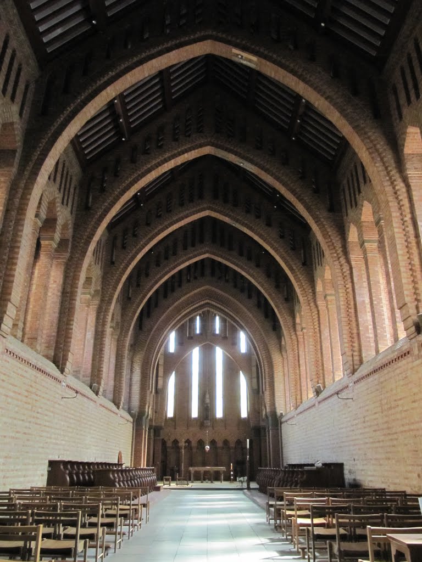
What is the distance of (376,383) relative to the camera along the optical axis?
12141 millimetres

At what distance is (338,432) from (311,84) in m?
10.7

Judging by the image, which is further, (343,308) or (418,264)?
(343,308)

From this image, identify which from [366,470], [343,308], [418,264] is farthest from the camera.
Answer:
[343,308]

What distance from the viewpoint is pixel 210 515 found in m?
13.2

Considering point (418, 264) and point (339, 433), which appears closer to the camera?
point (418, 264)

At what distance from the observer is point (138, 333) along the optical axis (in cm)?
2844

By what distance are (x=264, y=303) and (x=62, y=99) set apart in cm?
1857

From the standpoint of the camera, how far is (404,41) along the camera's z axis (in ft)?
36.7

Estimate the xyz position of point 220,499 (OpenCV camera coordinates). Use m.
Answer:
(0.37, 8.97, 19.72)

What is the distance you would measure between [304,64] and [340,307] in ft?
24.0

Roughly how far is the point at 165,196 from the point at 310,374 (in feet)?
32.6

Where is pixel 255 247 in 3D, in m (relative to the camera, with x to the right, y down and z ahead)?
(2.34, -1.74, 25.09)

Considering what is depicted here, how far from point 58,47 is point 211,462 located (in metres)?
32.0

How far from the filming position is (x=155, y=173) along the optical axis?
56.2ft

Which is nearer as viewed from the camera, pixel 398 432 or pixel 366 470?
pixel 398 432

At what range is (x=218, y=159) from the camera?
2188 centimetres

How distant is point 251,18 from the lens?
13695mm

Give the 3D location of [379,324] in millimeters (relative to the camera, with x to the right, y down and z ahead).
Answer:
(4829, 1233, 13719)

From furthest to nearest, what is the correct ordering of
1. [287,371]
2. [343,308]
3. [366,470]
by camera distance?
[287,371], [343,308], [366,470]

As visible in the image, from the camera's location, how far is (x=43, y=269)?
14234 millimetres

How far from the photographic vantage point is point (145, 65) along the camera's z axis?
13094mm

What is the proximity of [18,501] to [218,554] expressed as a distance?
315 cm
